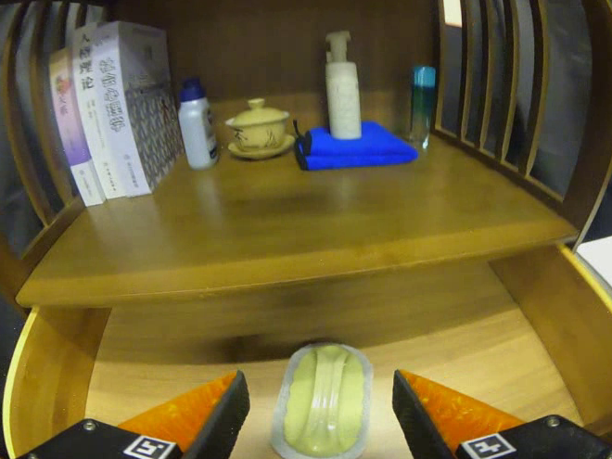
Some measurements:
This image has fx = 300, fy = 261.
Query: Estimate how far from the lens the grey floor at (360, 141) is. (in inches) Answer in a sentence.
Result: This image doesn't seem to have a grey floor in it.
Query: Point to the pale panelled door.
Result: I can't answer that: there isn't a pale panelled door in the photo.
Query: Report the point-to-point distance between the point at (490, 413) and the point at (303, 380). (in inches) Answer in a sentence.
Result: The distance separating the point at (490, 413) and the point at (303, 380) is roughly 6.5 in.
Query: Could you estimate how far the pale green soap dish is from the camera in inches? Answer in a sentence.
Result: The camera's distance to the pale green soap dish comes out to 7.4 in.
Query: How far apart are the point at (155, 379) and the point at (96, 418) in real space, point to point in inches? Answer in a sentence.
Result: A string stretched from the point at (155, 379) to the point at (96, 418) would measure 3.6 in.
Query: the books at (116, 113) vs the point at (402, 449), which is further away
Answer in a sentence.
Result: Of the books at (116, 113) and the point at (402, 449), the one with the larger depth is the books at (116, 113).
